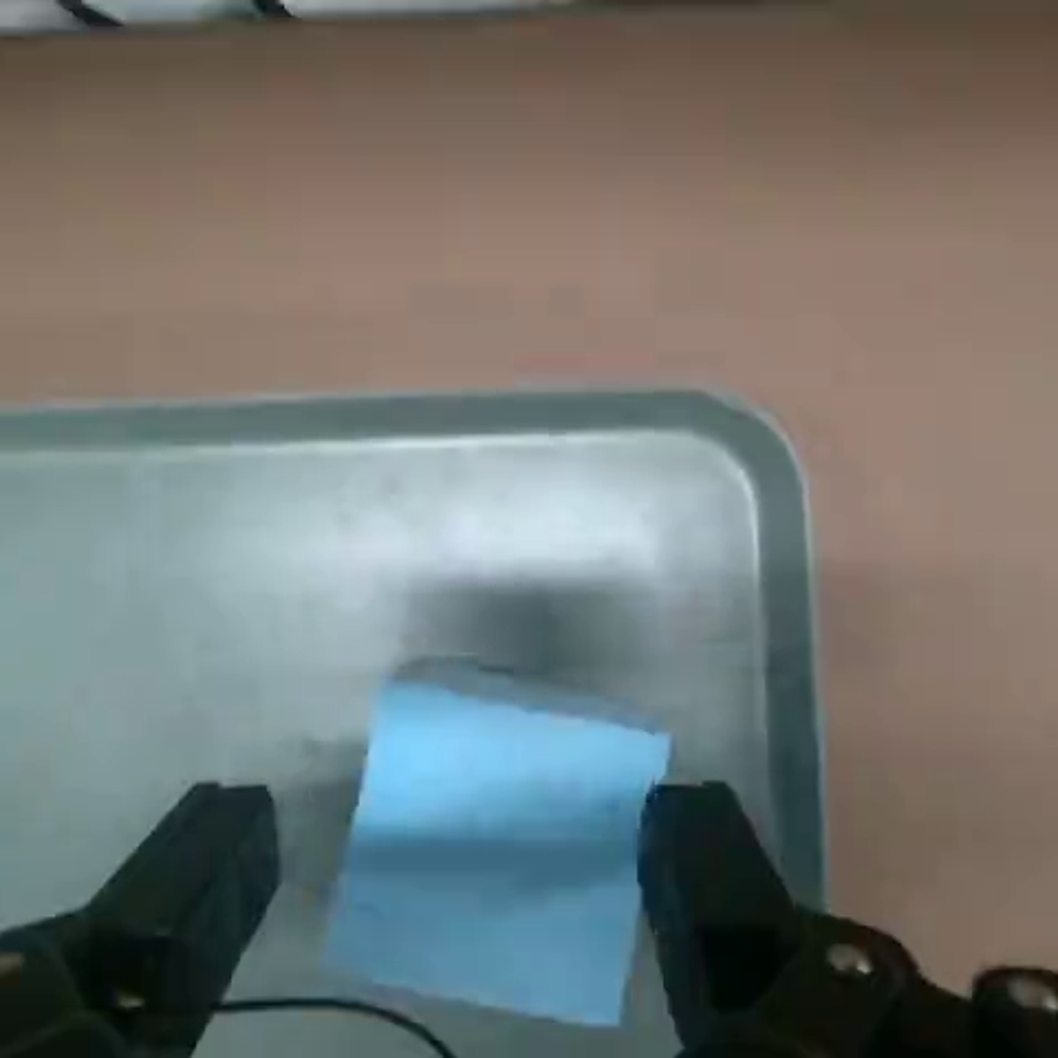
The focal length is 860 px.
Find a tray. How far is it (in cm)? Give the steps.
Location: (80, 611)
Endpoints: (316, 402), (316, 990)
Apparent span = 990 − 402 = 588 px
Physical span ≈ 16.3 cm
Distance = focal length × physical span / apparent span = 860 × 16.3 / 588 = 23.8 cm
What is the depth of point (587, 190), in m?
0.246
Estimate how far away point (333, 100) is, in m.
0.249
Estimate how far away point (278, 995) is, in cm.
23.4
